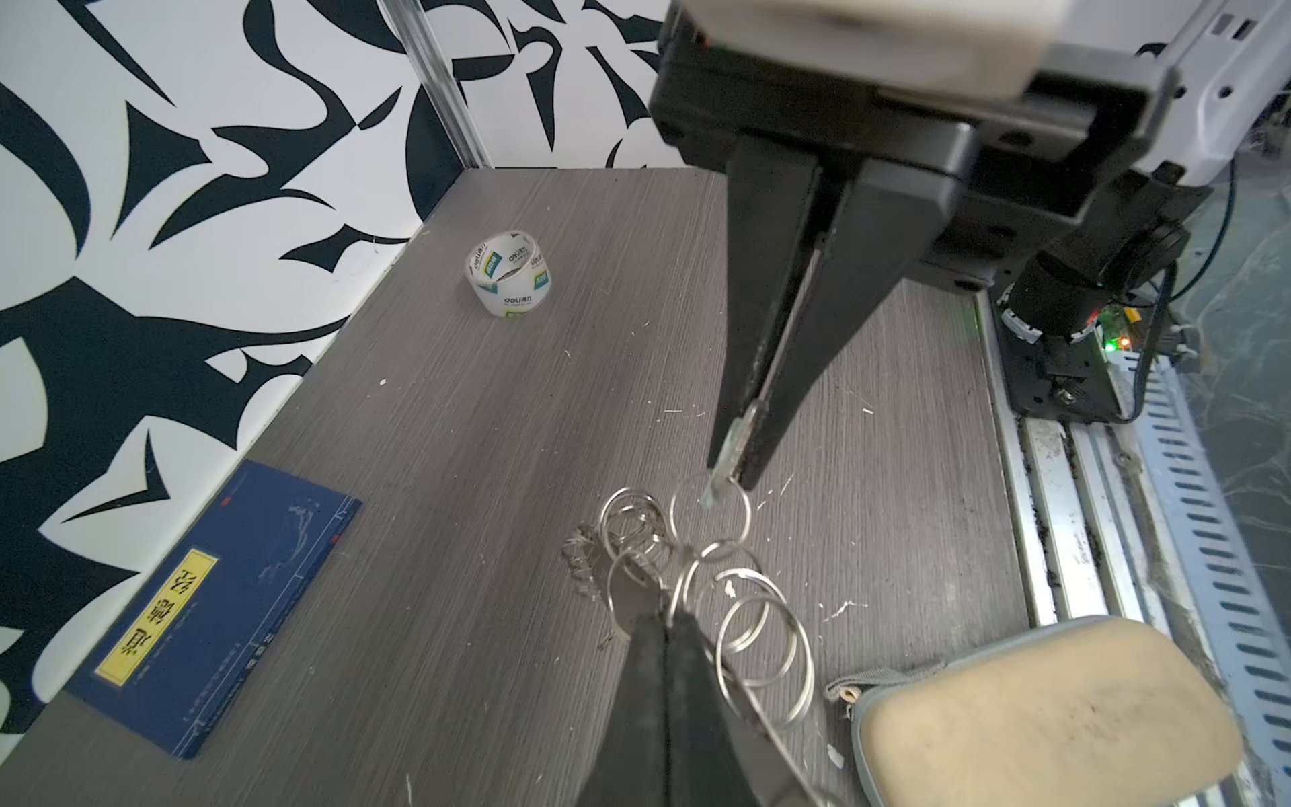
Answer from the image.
If y grows downward from the top of the photo, does the tape roll near <508, 276> have a smaller y than the blue book near <163, 674>? Yes.
Dragging a cursor across the photo from the left edge to the right edge, which would it pass first, the blue book near <163, 674> or the tape roll near <508, 276>? The blue book.
If the blue book near <163, 674> were pushed directly toward the centre of the photo, which way would it move in the image, right or left? Right.
